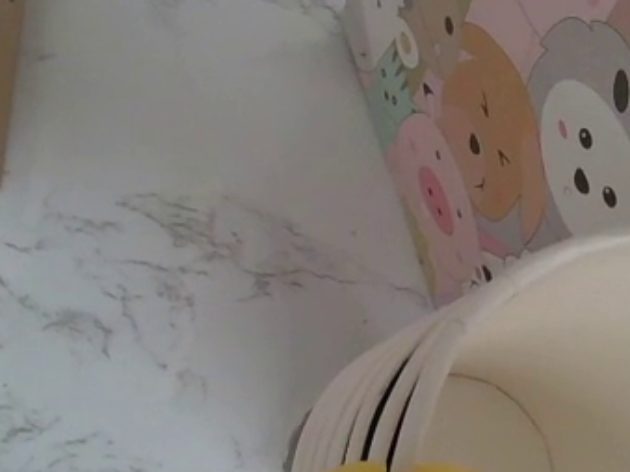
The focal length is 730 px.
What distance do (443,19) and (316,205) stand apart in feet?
0.335

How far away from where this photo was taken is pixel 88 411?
10.92 inches

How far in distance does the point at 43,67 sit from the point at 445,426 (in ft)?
0.729

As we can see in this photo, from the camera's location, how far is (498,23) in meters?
0.207

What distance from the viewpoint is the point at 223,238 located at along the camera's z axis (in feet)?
0.996

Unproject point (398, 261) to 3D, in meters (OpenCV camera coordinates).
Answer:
(0.037, 0.011, 0.316)

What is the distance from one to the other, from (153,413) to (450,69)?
16.8 centimetres

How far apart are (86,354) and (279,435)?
8.0cm

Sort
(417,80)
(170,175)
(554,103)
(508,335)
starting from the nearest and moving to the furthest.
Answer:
(508,335)
(554,103)
(417,80)
(170,175)

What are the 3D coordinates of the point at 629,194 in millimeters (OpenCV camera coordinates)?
(77, -10, 172)

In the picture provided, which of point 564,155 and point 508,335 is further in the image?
point 564,155

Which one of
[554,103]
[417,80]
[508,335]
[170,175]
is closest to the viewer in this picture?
[508,335]

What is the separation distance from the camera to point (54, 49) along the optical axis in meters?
0.309

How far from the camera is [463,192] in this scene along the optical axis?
0.850ft

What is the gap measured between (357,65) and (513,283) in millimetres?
250

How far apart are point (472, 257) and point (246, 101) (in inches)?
4.79

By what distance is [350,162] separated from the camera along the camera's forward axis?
0.323m

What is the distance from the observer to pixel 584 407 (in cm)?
16.0

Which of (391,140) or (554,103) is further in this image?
(391,140)

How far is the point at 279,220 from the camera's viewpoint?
310 mm

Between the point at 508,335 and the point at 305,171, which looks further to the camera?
the point at 305,171

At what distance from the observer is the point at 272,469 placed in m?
0.284

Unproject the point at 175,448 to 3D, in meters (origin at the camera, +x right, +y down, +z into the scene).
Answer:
(-0.052, 0.081, 0.280)
